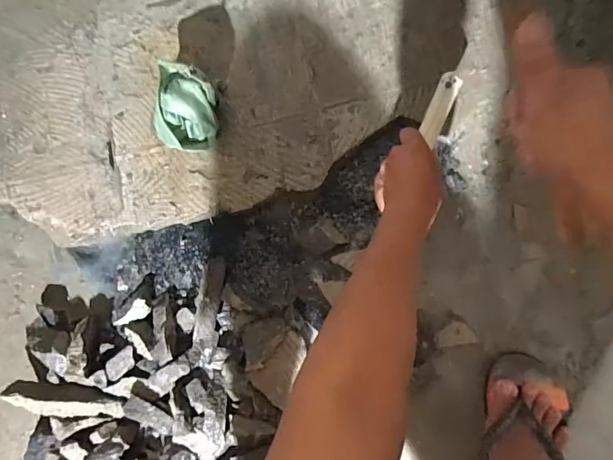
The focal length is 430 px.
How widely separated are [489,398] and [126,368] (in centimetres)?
51.1

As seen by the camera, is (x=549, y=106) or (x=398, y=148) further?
(x=398, y=148)

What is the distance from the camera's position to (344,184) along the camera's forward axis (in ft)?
2.026

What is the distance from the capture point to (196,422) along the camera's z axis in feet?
2.030

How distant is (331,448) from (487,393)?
16.52 inches

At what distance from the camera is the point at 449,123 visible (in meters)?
0.574

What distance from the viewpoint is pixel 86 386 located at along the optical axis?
2.045 feet

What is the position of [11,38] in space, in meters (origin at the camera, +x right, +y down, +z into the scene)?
(-0.467, -0.302, 0.674)

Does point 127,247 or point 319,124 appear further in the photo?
point 127,247

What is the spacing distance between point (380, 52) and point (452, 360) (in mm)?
438

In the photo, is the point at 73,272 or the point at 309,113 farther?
the point at 73,272

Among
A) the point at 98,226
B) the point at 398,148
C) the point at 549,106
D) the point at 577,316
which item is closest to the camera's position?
the point at 549,106

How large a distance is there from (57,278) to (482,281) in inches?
25.32

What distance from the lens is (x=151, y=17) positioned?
63.5cm

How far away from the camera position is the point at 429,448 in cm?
59.3

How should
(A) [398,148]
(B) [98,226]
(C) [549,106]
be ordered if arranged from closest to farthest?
(C) [549,106]
(A) [398,148]
(B) [98,226]

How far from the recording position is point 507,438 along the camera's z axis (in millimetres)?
530

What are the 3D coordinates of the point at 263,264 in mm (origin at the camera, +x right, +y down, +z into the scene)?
(-63, 52, 635)

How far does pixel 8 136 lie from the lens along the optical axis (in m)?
0.660

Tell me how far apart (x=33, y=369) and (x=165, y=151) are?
1.344ft

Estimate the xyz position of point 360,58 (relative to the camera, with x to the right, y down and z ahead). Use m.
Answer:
(0.075, -0.239, 0.593)

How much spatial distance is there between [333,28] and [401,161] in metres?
0.240

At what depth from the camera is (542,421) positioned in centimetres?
54.9
